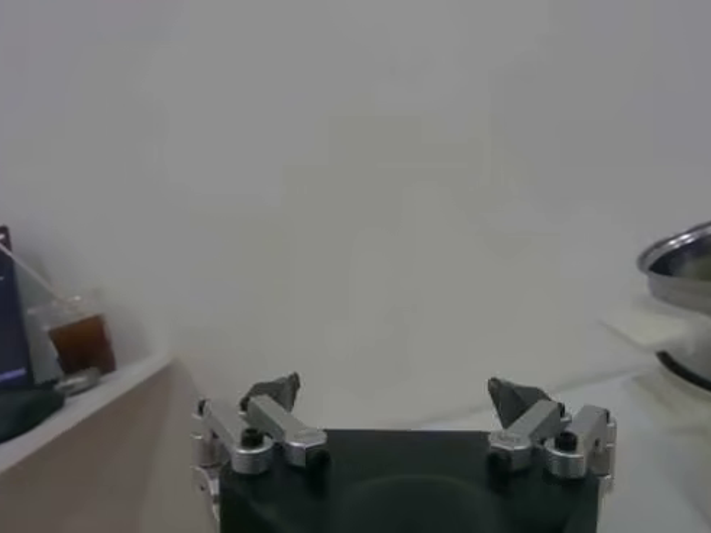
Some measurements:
Does the gap between the lens and the spot at x=310, y=61 exceed 890 mm? True or false? Answer: False
What's the z-distance of the spot at x=26, y=446 from the camera in millimetres? Just the number. Answer: 483
The spot at x=506, y=76 is how far from the camera in millimetres? Just the number. Answer: 628
I'm trying to figure out if the spot at x=587, y=348 or the spot at x=708, y=329 is closer to the camera. Which? Answer: spot at x=708, y=329
What distance separates the spot at x=23, y=106 from the camera in millimetres? Just the number. Answer: 729
